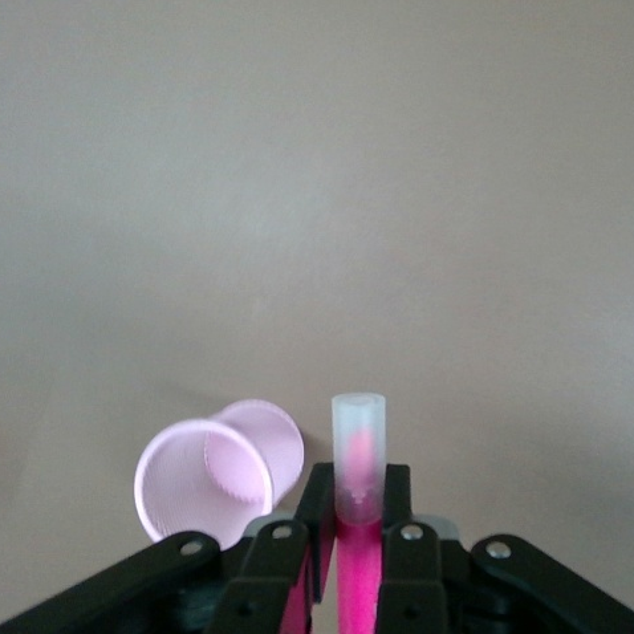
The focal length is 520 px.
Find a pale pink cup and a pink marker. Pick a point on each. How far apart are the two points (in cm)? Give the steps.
Pale pink cup: at (216, 472), depth: about 41.3 cm
Pink marker: at (360, 410), depth: about 15.0 cm
Gap in the image plane: about 16.3 cm
Depth gap = 41.3 - 15.0 = 26.3 cm
Straight-line distance = sqrt(gap in the image plane^2 + depth gap^2) = sqrt(16.3^2 + 26.3^2) = 30.9 cm
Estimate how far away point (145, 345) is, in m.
0.422
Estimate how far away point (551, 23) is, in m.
0.395
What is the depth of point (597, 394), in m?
0.400
